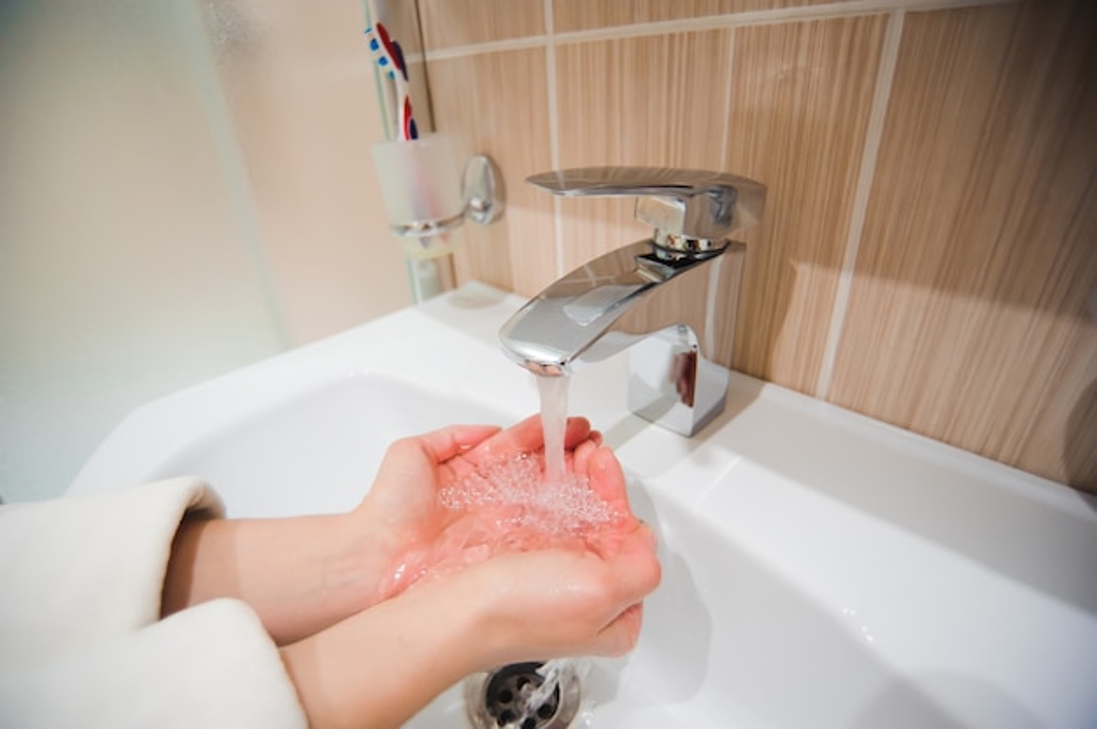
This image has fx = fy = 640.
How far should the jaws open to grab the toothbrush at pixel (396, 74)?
14 mm
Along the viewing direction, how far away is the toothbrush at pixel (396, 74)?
481 mm
